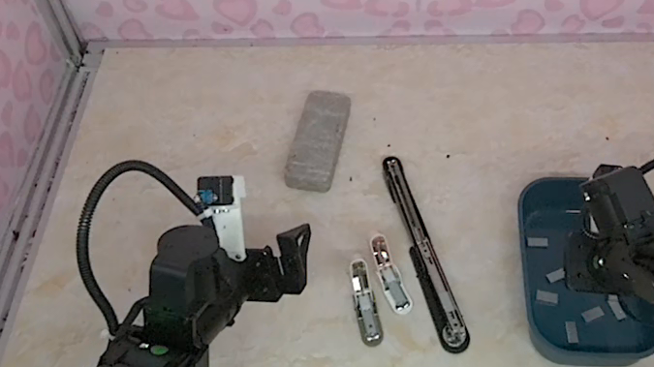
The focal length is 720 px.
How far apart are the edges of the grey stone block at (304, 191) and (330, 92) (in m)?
0.172
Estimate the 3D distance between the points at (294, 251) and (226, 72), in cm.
50.7
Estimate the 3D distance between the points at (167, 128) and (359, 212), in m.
0.338
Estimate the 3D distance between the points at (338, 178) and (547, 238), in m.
0.307
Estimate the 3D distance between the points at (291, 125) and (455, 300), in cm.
37.7
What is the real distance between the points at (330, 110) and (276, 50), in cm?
19.4
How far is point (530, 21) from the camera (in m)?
1.249
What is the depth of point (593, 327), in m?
0.909
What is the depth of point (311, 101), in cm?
112.4
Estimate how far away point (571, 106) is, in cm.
114.7
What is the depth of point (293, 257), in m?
0.778
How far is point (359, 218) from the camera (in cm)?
101.8
